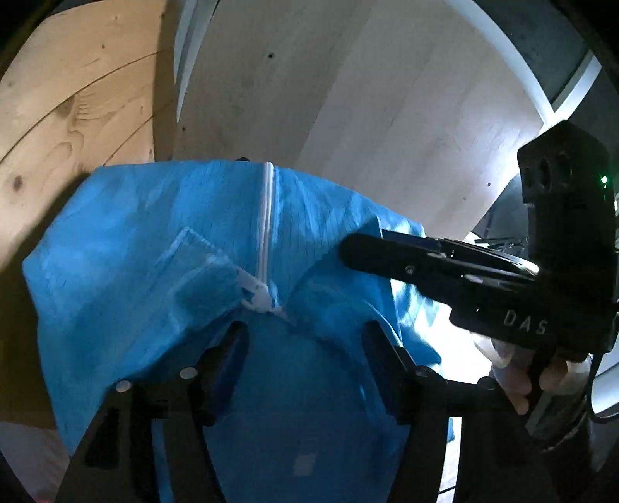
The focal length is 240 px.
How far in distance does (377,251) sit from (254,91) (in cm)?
27.0

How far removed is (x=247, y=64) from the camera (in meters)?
0.213

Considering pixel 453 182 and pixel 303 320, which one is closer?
pixel 303 320

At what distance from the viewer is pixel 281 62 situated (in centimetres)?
21.4

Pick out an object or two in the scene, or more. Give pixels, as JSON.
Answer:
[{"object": "blue garment", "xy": [135, 252]}]

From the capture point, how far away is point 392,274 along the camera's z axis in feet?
0.370

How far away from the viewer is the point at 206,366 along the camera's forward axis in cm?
7.7

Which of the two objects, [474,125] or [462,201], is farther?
[462,201]

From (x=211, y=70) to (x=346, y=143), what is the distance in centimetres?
21.7

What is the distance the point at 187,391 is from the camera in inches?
2.44

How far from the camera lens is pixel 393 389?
2.88 inches

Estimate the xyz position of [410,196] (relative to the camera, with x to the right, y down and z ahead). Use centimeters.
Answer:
(18.4, -11.6, 38.0)

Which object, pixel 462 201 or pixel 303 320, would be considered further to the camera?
pixel 462 201

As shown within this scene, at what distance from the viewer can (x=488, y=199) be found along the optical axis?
369 mm

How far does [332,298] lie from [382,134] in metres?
0.284

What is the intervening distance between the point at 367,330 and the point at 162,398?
9.1 centimetres

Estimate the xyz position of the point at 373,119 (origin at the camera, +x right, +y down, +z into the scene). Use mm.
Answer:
(94, -198, 278)

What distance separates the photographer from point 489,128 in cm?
25.9
